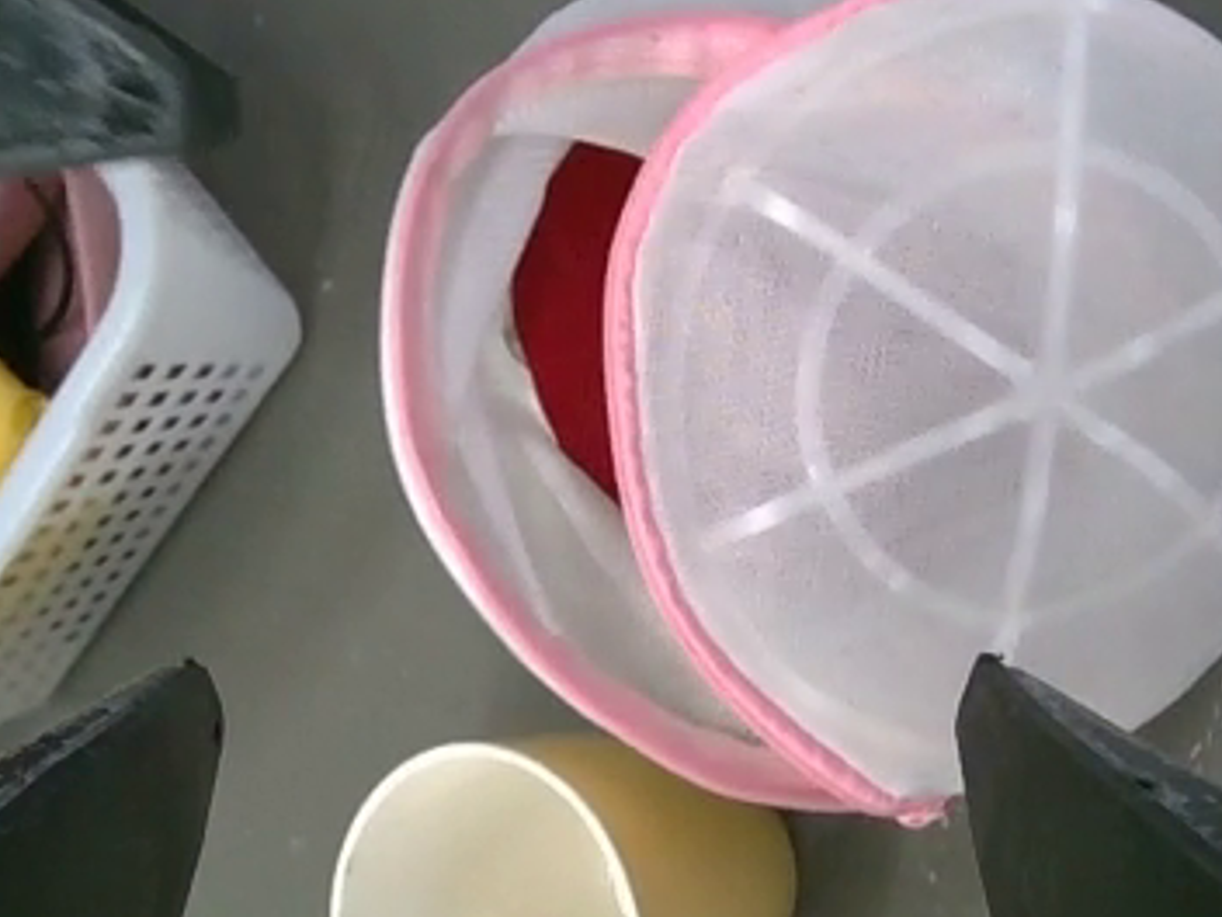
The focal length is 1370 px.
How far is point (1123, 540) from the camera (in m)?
0.263
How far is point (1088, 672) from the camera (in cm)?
26.9
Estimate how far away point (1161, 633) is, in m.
0.270
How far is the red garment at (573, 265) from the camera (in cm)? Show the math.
Real size ≈ 6.3 cm
Opposite edges: (560, 445), (582, 144)
Apparent size = √((582 - 560)² + (445 - 144)²) = 302 px
Depth = focal length · real size / apparent size = 1370 · 6.3 / 302 = 28.6 cm
